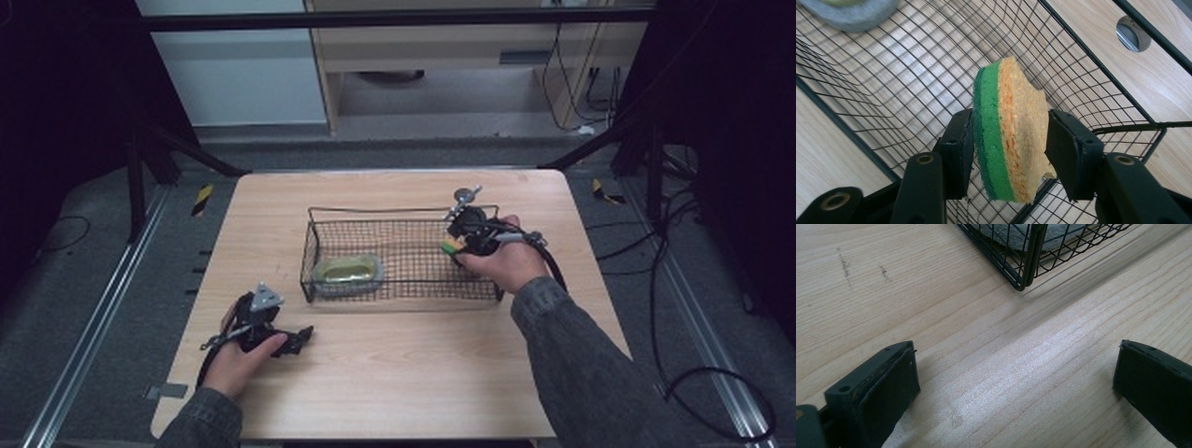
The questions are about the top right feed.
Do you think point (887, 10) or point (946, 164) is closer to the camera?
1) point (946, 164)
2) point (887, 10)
1)

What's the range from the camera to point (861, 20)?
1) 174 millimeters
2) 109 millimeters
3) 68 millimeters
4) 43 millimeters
1)

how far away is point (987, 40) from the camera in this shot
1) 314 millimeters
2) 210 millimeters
2)

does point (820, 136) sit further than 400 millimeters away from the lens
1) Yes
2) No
2)

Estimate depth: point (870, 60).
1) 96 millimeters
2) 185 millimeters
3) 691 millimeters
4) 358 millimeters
2)

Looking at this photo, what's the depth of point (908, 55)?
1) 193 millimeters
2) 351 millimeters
1)

